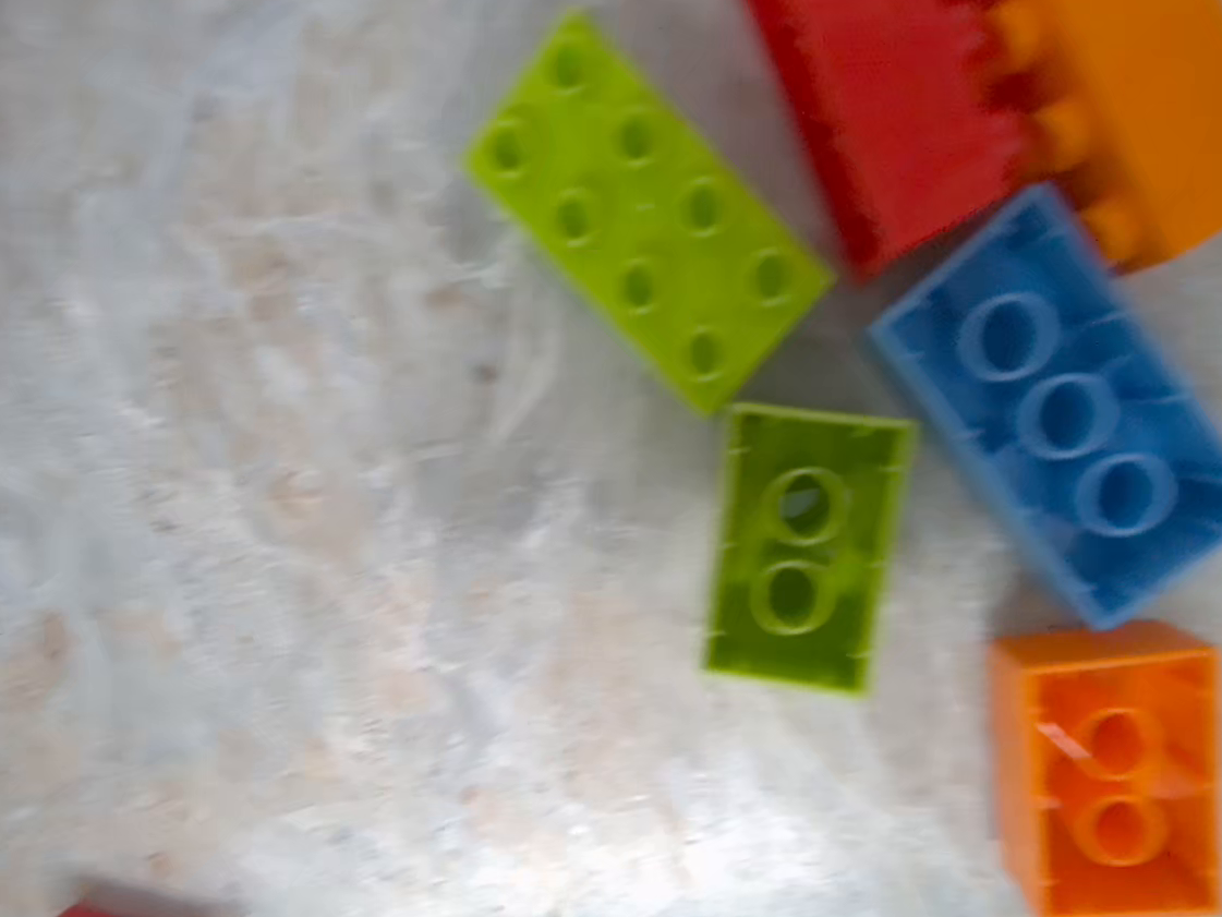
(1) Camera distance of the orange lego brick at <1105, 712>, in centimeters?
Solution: 13.4 centimeters.
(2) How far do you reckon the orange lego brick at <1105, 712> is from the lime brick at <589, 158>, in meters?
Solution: 0.132 meters.
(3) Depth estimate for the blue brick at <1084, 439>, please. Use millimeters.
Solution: 124 millimeters.
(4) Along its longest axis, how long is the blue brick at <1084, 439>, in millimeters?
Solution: 64 millimeters.
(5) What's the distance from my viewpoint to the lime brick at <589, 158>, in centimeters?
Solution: 12.9 centimeters.
